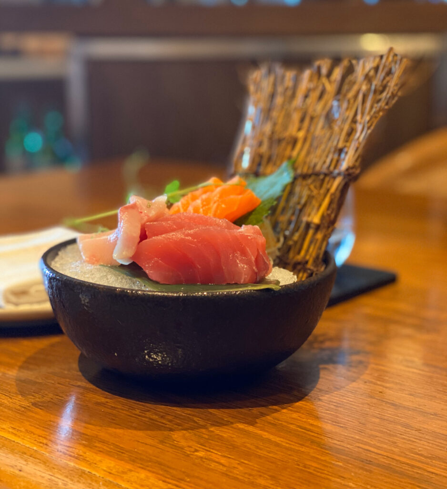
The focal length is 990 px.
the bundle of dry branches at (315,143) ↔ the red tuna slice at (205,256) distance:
178 mm.
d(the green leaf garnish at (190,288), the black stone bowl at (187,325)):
19 mm.
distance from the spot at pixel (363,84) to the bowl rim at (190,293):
206 mm.
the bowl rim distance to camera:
490 mm.
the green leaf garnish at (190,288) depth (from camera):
501 mm.
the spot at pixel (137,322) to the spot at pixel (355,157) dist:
187 mm.
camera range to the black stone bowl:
495 mm.
